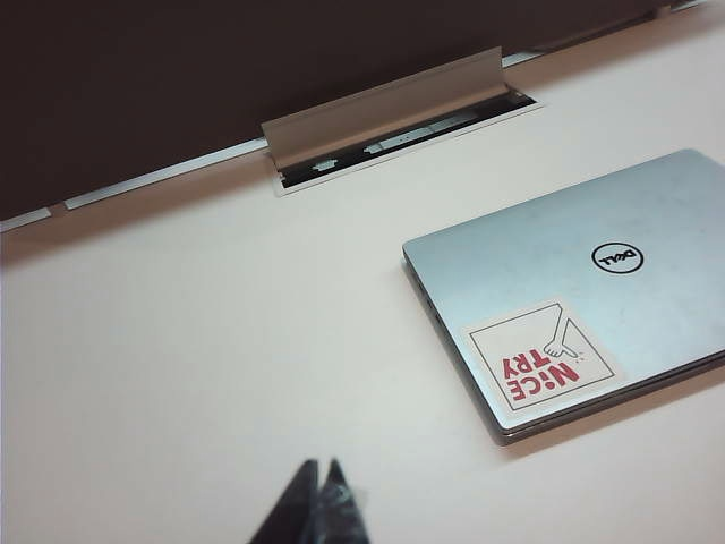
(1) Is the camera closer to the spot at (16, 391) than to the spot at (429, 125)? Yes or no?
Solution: yes
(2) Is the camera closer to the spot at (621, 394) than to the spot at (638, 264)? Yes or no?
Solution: yes
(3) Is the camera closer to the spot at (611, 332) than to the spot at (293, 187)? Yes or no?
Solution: yes
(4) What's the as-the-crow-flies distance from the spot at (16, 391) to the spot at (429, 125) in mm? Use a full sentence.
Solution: distance from the spot at (16, 391) to the spot at (429, 125) is roughly 590 mm
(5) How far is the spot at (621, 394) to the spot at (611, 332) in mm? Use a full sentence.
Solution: Between the spot at (621, 394) and the spot at (611, 332), the distance is 50 mm.
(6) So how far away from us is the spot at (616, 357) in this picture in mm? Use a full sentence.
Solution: From the viewpoint of this photo, the spot at (616, 357) is 371 mm away.
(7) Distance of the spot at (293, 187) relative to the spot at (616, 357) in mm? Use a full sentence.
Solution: Between the spot at (616, 357) and the spot at (293, 187), the distance is 456 mm.
